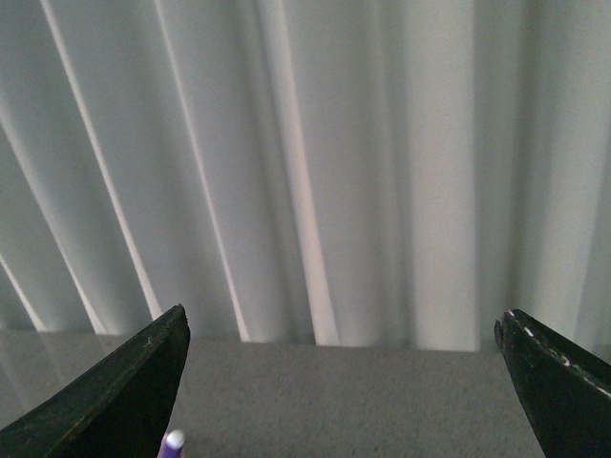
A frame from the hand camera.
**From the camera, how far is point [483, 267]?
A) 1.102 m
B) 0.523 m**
B

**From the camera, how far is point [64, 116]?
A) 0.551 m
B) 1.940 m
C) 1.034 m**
A

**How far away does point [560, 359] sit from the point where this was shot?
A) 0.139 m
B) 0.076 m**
B

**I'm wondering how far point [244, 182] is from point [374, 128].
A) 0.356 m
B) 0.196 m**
B

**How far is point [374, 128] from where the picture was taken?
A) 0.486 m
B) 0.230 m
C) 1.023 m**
A

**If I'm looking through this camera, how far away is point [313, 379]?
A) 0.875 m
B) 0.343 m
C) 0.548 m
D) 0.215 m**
C

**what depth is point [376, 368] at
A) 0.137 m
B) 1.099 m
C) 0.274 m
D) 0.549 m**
D

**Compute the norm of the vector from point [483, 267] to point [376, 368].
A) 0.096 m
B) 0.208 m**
B

